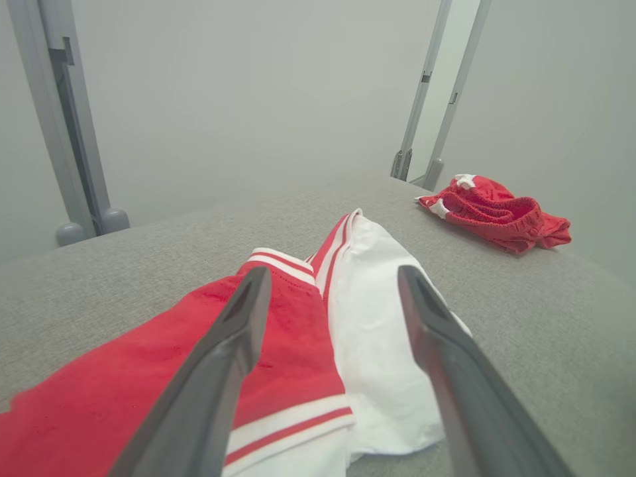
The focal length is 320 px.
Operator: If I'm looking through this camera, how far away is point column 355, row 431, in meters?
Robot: Depth: 0.161 m.
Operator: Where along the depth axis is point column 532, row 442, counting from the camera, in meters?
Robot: 0.050 m, roughly.
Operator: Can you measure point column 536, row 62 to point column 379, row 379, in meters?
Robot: ~0.921 m
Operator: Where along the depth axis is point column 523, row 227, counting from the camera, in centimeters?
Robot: Maybe 34.3 cm.
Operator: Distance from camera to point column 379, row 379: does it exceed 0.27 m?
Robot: No
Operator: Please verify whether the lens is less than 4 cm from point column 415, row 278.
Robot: No
